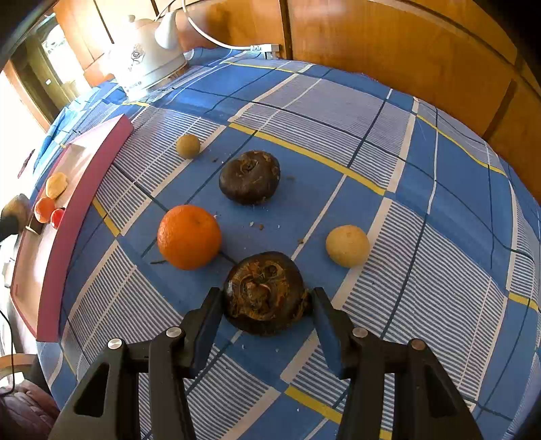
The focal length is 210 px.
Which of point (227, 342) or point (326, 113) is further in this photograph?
point (326, 113)

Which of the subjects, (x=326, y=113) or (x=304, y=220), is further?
(x=326, y=113)

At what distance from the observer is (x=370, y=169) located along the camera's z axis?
153 mm

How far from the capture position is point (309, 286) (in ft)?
0.408

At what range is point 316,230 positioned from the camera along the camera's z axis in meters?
0.139

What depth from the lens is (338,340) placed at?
2.81 inches

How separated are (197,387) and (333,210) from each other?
0.153 meters

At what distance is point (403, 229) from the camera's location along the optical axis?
0.423 ft

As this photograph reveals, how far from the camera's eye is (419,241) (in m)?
0.124

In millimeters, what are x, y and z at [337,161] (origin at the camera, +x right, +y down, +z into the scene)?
(60, -62, 159)

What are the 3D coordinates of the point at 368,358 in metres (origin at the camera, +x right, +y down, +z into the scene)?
(0.036, 0.043, 0.058)

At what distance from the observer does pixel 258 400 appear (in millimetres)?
97

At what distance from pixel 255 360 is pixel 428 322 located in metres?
0.119

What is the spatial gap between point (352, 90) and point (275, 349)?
294 millimetres

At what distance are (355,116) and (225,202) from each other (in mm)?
166

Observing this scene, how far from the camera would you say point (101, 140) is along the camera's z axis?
0.175m

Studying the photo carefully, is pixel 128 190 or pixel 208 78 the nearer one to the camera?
pixel 128 190

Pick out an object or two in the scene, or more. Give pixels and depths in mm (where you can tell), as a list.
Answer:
- dark water chestnut [265,292]
- pale round fruit [347,245]: 115 mm
- tray [84,189]
- blue checked cloth [388,142]: 164 mm
